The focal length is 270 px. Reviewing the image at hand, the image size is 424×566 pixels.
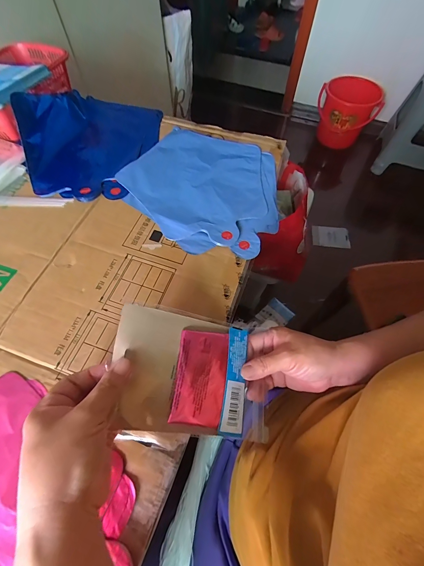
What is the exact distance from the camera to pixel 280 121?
1.979 meters

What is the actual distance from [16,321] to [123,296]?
0.126 m

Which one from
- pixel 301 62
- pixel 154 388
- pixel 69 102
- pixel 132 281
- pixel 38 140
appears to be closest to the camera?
pixel 154 388

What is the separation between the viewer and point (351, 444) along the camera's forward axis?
20.2 cm

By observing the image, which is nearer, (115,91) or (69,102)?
(69,102)

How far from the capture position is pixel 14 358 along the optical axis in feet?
0.981

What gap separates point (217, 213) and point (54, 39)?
0.671m

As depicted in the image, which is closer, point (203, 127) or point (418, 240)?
point (203, 127)

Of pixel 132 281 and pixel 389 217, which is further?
pixel 389 217

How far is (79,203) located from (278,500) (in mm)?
456

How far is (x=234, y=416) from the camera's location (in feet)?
0.927

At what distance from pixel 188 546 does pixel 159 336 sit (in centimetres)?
31.1

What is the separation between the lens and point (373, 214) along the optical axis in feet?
5.705

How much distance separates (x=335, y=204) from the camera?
5.625ft

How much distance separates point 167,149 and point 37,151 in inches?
8.42

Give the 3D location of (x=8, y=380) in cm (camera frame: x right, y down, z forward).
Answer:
(-21.6, 10.4, 28.5)

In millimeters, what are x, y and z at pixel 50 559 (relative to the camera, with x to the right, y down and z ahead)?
(-91, 156, 151)

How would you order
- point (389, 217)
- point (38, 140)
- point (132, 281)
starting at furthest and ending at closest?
point (389, 217) → point (38, 140) → point (132, 281)

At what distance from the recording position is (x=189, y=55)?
1112 millimetres

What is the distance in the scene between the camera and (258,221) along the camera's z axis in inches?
15.75

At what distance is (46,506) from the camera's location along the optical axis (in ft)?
0.536

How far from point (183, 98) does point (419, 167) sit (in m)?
1.503

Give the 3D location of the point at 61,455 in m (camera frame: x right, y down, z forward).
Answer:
(-0.099, 0.113, 0.176)
